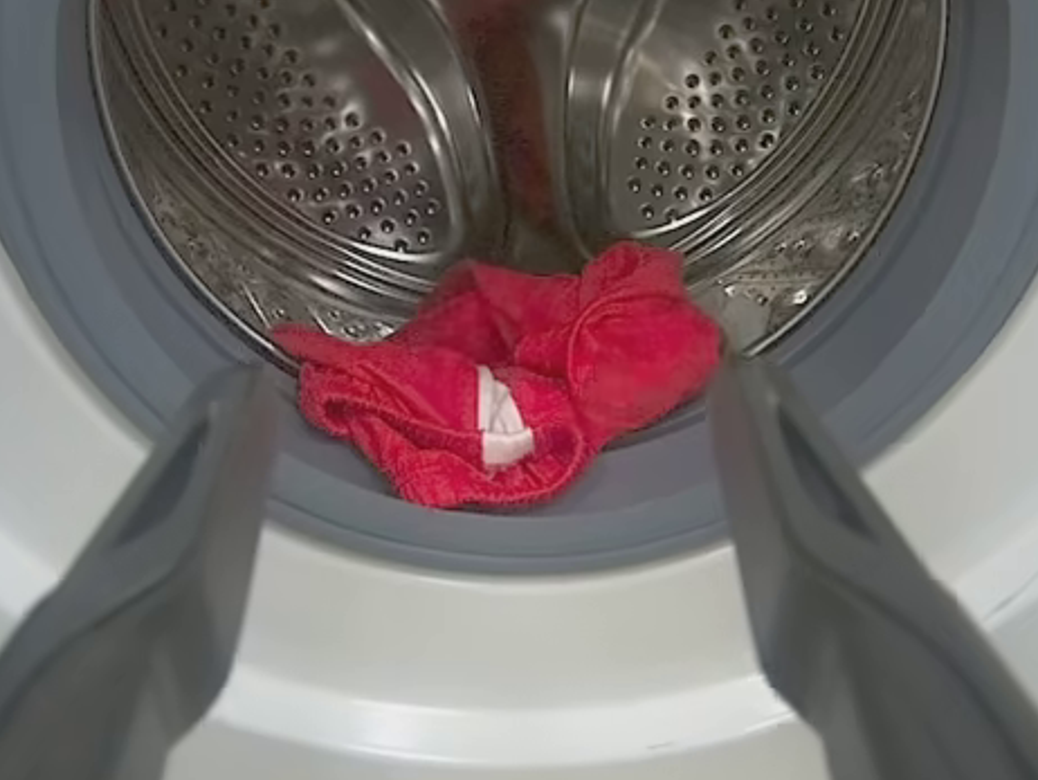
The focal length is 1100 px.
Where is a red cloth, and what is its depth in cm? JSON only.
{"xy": [594, 342], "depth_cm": 43.8}
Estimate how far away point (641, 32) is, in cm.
66.3
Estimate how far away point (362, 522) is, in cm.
39.0
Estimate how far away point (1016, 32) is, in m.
0.31
